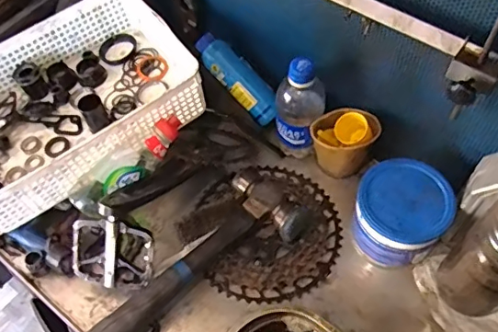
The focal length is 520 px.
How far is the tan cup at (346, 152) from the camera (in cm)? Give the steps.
Edges: (309, 130), (382, 130)
Physical span ≈ 9.6 cm
Span in pixels = 382 - 309 = 73 px
Depth = focal length · physical span / span in pixels = 520 · 9.6 / 73 = 68.4 cm
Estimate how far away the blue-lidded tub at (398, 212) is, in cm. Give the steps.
Edges: (404, 158), (404, 265)
Physical span ≈ 12.9 cm
Span in pixels = 265 - 158 = 107 px
Depth = focal length · physical span / span in pixels = 520 · 12.9 / 107 = 62.7 cm
